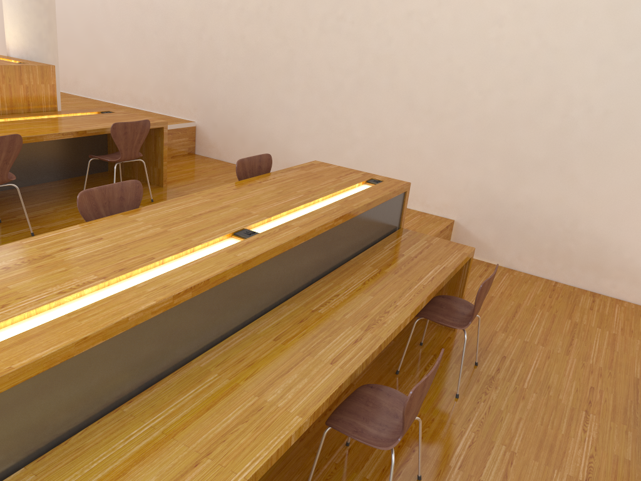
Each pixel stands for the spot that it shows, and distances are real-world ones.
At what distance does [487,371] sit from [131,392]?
2.25 metres

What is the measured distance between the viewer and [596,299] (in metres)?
4.57

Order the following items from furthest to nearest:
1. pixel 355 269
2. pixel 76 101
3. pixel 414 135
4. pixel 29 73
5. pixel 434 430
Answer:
pixel 76 101 → pixel 414 135 → pixel 29 73 → pixel 355 269 → pixel 434 430

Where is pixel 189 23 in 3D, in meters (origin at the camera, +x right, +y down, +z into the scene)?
(-1.43, -2.38, 6.08)

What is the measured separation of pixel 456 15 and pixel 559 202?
1.80m

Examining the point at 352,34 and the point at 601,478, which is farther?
the point at 352,34

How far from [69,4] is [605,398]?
7164mm

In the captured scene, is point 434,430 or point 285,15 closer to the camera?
point 434,430

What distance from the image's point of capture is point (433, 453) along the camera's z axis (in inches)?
104

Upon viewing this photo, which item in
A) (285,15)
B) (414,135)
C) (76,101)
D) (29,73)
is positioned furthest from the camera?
(76,101)

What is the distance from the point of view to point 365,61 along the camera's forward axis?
17.1 ft

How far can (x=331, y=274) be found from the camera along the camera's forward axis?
2.97 metres

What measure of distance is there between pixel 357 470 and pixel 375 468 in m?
0.09

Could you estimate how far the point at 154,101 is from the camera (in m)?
6.63

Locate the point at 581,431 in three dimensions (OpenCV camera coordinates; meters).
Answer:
(1.37, 1.00, 2.91)

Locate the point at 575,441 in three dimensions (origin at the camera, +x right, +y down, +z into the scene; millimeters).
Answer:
(1303, 1025, 2836)

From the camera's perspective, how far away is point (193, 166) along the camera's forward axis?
5.94m

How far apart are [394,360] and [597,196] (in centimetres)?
240

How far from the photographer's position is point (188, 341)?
6.76 feet

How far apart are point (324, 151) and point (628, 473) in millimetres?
3892

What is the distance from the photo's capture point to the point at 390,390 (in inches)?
94.3

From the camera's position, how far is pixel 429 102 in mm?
4997
